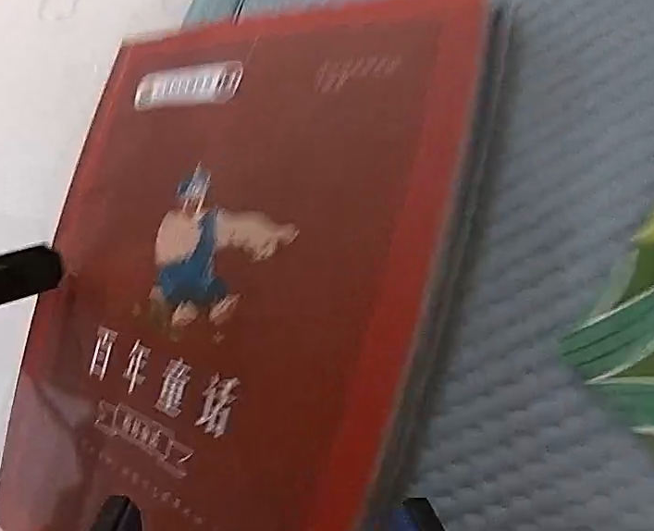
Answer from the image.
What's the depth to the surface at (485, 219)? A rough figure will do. The surface at (485, 219) sits about 12 cm away.
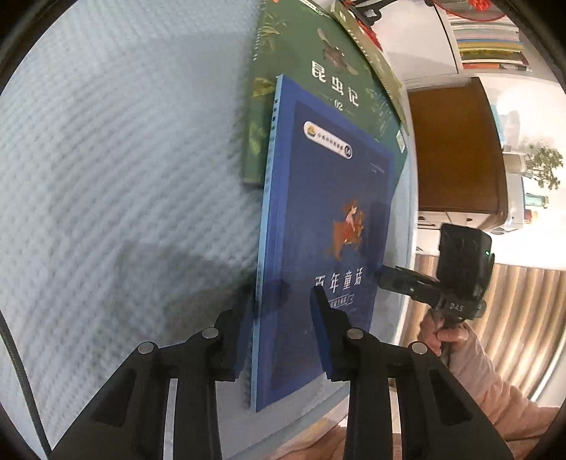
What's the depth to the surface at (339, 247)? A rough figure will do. The surface at (339, 247) sits about 17 cm away.
